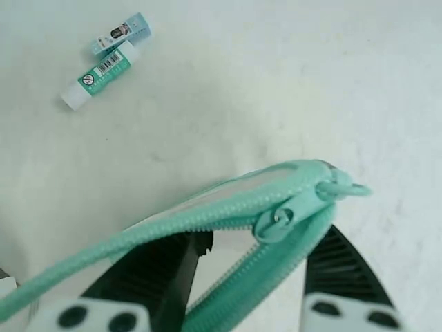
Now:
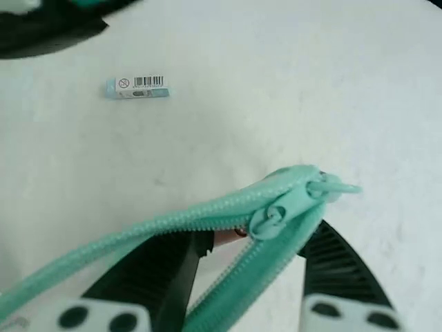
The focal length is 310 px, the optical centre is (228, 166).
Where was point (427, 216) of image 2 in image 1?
[426, 193]
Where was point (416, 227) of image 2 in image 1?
[415, 203]
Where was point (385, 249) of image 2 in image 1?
[384, 225]
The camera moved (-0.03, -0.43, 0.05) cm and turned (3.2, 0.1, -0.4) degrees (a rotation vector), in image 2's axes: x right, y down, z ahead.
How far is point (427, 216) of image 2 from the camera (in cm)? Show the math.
In image 1: (426, 193)
Lens distortion: small
Without the rotation = (426, 193) rotated by (-3.2, -0.1, 0.4) degrees = (426, 212)
Parallax in y = 212 − 216 = -4 px, too small to triangulate
Depth by eye ≈ 29.3 cm
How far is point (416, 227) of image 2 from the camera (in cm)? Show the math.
In image 1: (415, 203)
Lens distortion: small
Without the rotation = (415, 203) rotated by (-3.2, -0.1, 0.4) degrees = (416, 222)
Parallax in y = 222 − 227 = -5 px, too small to triangulate
Depth by eye ≈ 29.2 cm
